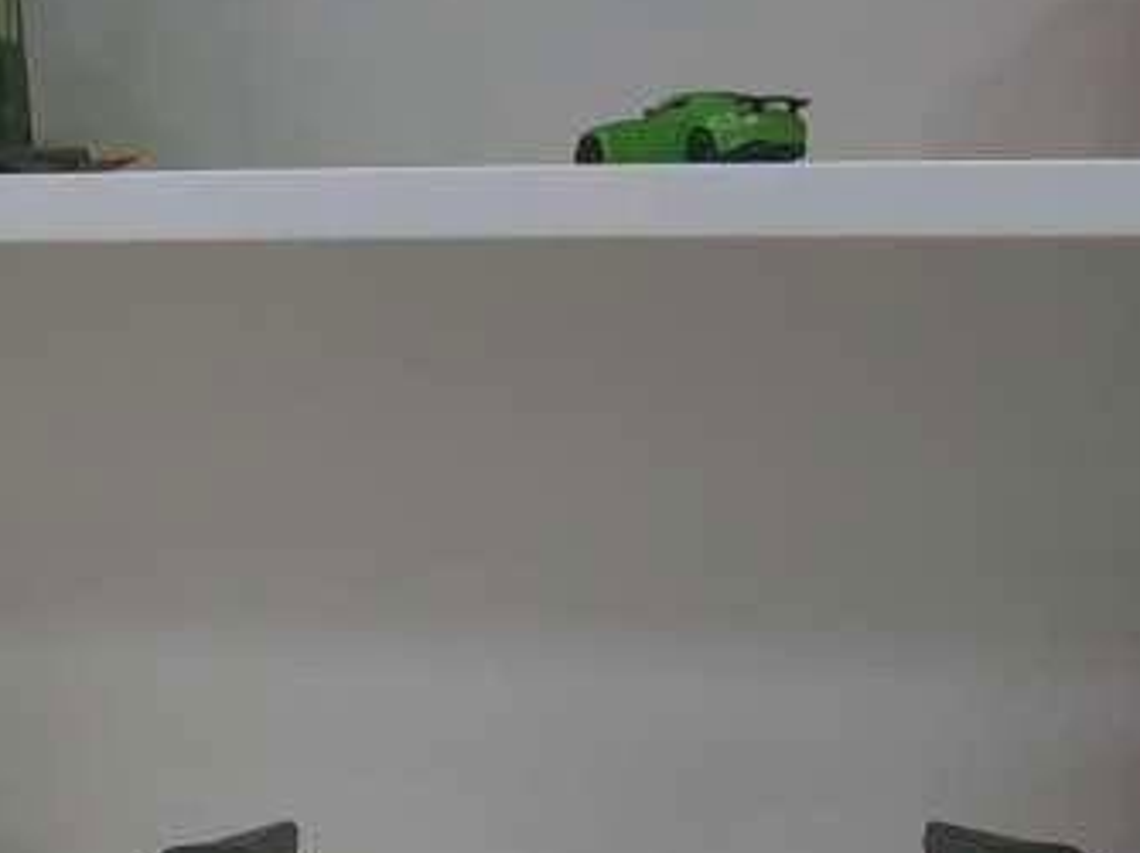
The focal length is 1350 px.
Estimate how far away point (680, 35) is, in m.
0.555
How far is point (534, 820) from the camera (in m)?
0.649
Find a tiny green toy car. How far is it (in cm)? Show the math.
Position in the image: (694, 127)
Endpoints: (591, 129), (806, 125)
Size in pixels = sqrt((806 - 591)^2 + (129 - 125)^2) = 215 px
Physical size: about 7.1 cm
Distance = focal length * physical size / size in pixels = 1350 * 7.1 / 215 = 44.6 cm
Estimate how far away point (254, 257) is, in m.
0.604
